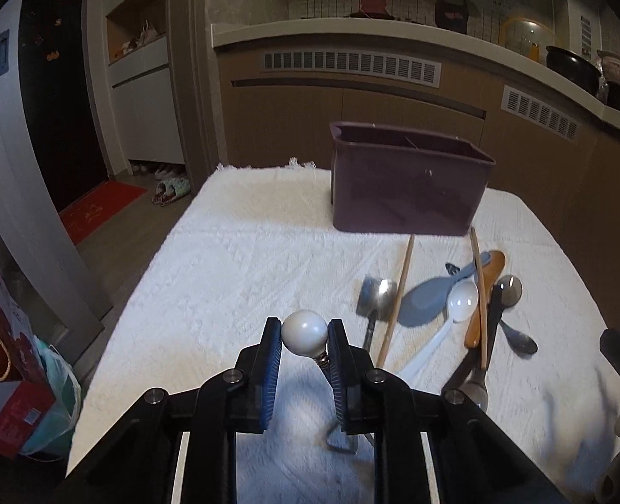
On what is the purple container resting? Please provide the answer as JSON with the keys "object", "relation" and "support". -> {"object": "purple container", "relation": "on", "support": "white cloth"}
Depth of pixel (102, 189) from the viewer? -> 61.4 inches
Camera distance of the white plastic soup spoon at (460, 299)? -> 8.1 inches
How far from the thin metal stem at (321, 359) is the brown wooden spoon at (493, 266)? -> 9.5 inches
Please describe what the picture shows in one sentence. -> A black two-jawed gripper holds an item with a round white end above a table covered with a white cloth, on which various utensils lie in front of a dark purple container, with cabinets and a doorway in the background.
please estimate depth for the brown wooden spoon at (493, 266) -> 9.6 inches
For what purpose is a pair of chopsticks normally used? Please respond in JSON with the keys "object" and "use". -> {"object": "chopsticks", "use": "picking up and eating food"}
